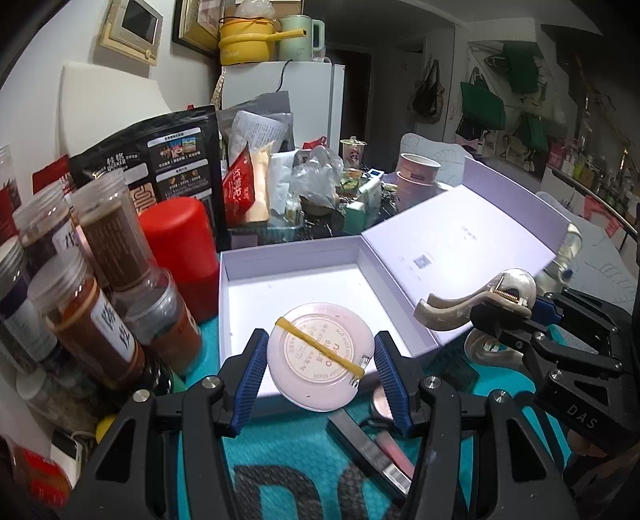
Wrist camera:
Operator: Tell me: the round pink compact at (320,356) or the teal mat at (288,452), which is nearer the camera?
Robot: the round pink compact
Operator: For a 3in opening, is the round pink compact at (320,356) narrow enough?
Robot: yes
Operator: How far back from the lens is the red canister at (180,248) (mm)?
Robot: ~242mm
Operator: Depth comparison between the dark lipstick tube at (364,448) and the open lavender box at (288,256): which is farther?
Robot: the open lavender box
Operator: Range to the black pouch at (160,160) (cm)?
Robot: ~27.0cm
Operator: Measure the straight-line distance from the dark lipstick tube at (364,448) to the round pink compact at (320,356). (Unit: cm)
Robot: ~14.4cm
